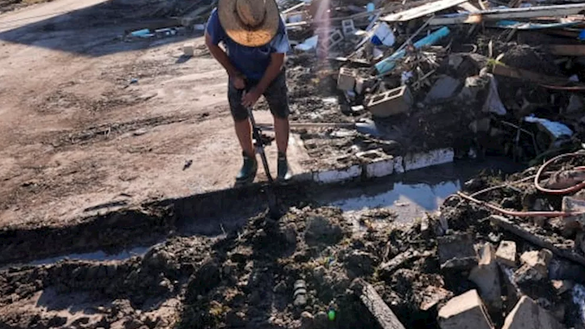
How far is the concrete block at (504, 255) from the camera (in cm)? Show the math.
Edge pixels: (508, 240), (508, 266)
True size ≈ 18.0 cm
Size in the image = 266 − 240 = 26 px
Focal length ≈ 430 px
Depth = focal length × true size / size in the image = 430 × 18.0 / 26 = 297.7 cm
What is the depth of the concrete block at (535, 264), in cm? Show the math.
Edge pixels: (514, 273), (548, 273)
True size ≈ 22.3 cm
Size in the image = 548 − 514 = 34 px
Depth = focal length × true size / size in the image = 430 × 22.3 / 34 = 282.0 cm
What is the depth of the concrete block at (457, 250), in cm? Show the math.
Edge pixels: (436, 251), (476, 251)
True size ≈ 28.2 cm
Size in the image = 476 − 436 = 40 px
Depth = focal length × true size / size in the image = 430 × 28.2 / 40 = 303.1 cm
